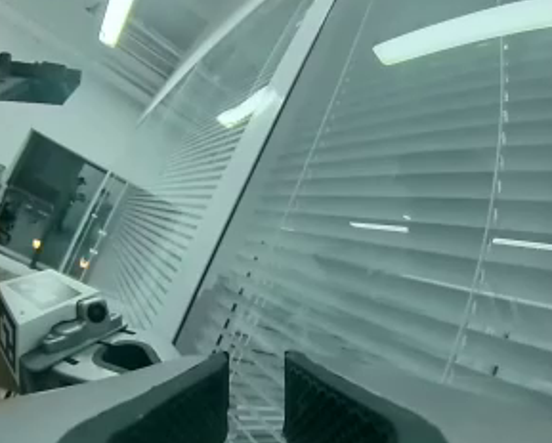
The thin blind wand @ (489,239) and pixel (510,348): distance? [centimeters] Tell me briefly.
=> roughly 7.3 centimeters
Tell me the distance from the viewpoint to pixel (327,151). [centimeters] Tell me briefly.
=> Somewhere near 34.8 centimeters.
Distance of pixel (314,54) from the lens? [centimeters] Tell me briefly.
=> About 47.8 centimeters from the camera.
